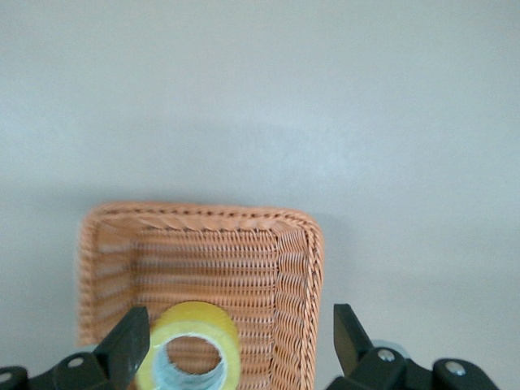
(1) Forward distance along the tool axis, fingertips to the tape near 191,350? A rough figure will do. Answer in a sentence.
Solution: The fingertips would draw even with the tape near 191,350 after a forward move of 19 centimetres.
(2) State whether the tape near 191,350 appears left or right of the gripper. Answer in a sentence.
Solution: To bring the tool in line with the tape near 191,350, nudge it left.
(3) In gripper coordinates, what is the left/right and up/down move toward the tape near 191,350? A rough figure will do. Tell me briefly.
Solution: You'd move 7 centimetres to the left and 14 centimetres down.
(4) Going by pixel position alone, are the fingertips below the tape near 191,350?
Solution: No.
